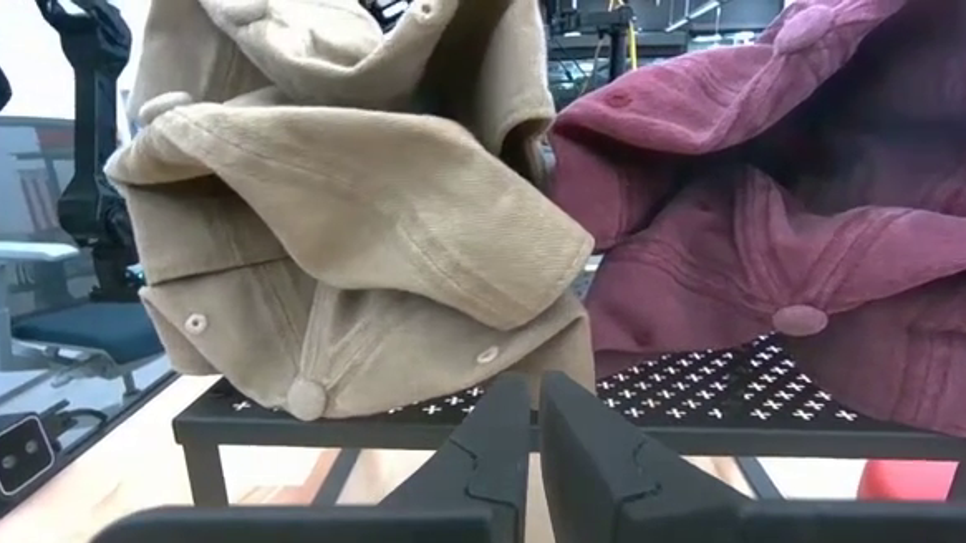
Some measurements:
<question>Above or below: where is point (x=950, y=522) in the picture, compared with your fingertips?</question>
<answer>Below.</answer>
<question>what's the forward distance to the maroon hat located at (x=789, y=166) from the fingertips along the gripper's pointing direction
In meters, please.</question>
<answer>0.175 meters.</answer>
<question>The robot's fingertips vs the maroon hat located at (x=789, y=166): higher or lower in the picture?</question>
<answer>Lower.</answer>
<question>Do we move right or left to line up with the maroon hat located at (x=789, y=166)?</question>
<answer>Right.</answer>
